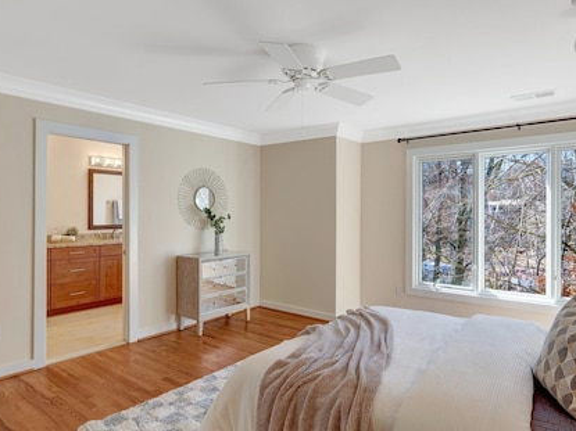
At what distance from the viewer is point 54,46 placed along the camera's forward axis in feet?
8.23

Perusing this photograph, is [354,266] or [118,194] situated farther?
[118,194]

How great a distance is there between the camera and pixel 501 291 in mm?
4267

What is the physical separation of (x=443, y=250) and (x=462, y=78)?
7.38ft

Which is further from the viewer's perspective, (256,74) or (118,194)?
(118,194)

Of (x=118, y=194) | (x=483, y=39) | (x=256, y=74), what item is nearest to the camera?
(x=483, y=39)

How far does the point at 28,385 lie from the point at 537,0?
419cm

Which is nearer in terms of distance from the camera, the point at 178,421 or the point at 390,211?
the point at 178,421

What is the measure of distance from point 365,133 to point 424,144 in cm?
78

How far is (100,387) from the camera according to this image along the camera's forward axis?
294cm

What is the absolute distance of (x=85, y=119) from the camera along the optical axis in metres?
3.62

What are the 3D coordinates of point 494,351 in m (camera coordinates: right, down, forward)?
(1.03, 0.68, 1.89)

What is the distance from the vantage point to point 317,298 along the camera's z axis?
4869mm

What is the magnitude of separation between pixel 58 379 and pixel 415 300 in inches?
149

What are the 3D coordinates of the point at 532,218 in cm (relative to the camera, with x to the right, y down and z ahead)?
(261, 3, 408)

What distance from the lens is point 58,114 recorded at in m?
3.44

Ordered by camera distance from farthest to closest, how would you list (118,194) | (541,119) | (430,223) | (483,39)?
(118,194) → (430,223) → (541,119) → (483,39)

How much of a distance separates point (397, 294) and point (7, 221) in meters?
4.17

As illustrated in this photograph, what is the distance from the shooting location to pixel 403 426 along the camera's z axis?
54.4 inches

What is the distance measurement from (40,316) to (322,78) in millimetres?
3082

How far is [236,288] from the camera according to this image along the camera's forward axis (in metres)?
4.68

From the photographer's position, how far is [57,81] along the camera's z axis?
317cm

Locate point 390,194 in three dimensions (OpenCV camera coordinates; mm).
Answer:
(1321, -265, 4907)
